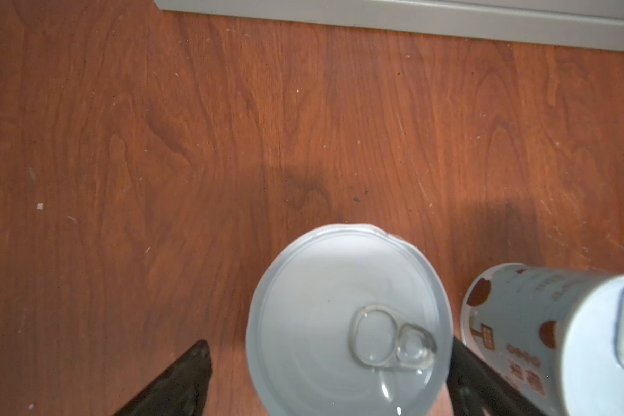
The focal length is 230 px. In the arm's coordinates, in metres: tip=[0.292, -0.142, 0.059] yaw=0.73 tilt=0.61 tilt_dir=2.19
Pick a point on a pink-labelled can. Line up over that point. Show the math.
Pink-labelled can: at (567, 331)
Going straight down, the gripper lands at: (324, 352)
Gap right in the image ≈ 0.094 m
Gap up in the image ≈ 0.007 m
Image right, in the arm's axes = (cos(yaw), sin(yaw)) = (cos(0.73), sin(0.73)) = (0.745, 0.667)
Image up, in the arm's axes = (-sin(yaw), cos(yaw)) = (-0.667, 0.745)
Move = gap right × image right + gap up × image up = 0.094 × (0.745, 0.667) + 0.007 × (-0.667, 0.745) = (0.065, 0.068) m
Target = tip + move = (0.292, -0.142) + (0.065, 0.068) = (0.357, -0.074) m
Length of the move = √(0.065² + 0.068²) = 0.094 m
Already lined up (within 0.02 m)? 0.094 ≥ 0.02, so no
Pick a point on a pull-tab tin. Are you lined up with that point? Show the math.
Pull-tab tin: at (412, 354)
Going straight down, the gripper lands at: (324, 352)
Gap right in the image ≈ 0.032 m
Gap up in the image ≈ 0.002 m
Image right, in the arm's axes = (cos(yaw), sin(yaw)) = (cos(0.73), sin(0.73)) = (0.745, 0.667)
Image up, in the arm's axes = (-sin(yaw), cos(yaw)) = (-0.667, 0.745)
Move = gap right × image right + gap up × image up = 0.032 × (0.745, 0.667) + 0.002 × (-0.667, 0.745) = (0.023, 0.023) m
Target = tip + move = (0.292, -0.142) + (0.023, 0.023) = (0.315, -0.119) m
Length of the move = √(0.023² + 0.023²) = 0.033 m
Lined up (within 0.02 m)? 0.033 ≥ 0.02, so no
